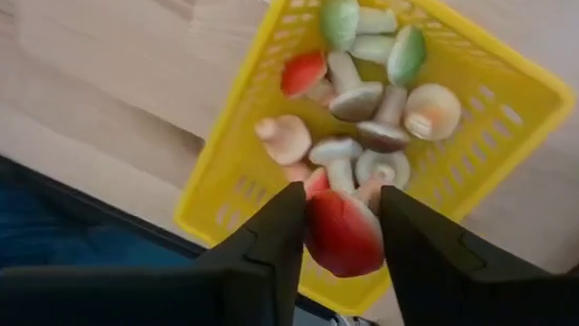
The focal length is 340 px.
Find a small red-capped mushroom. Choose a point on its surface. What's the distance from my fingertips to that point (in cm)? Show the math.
Where the fingertips would meet: at (347, 197), depth ≈ 10.9 cm
Small red-capped mushroom: at (343, 240), depth ≈ 8.7 cm
Forward = object depth - fingertip depth = 8.7 - 10.9 = -2.2 cm
Right of the fingertips ≈ -0.3 cm
Down from the fingertips ≈ 0.7 cm
Straight-line distance = sqrt(forward^2 + right^2 + down^2) = sqrt((-2.2)^2 + (-0.3)^2 + 0.7^2) = 2.3 cm
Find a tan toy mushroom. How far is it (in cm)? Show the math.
Pixel: (282, 131)
Edge pixels: (274, 118), (299, 161)
Size in pixels = sqrt((299 - 274)^2 + (161 - 118)^2) = 50 px
True size ≈ 2.8 cm
Distance from the camera = focal length * true size / size in pixels = 340 * 2.8 / 50 = 19.0 cm
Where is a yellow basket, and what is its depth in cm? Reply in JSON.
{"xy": [516, 98], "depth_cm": 13.9}
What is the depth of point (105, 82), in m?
0.211
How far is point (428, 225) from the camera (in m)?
0.077
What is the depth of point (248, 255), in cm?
6.1
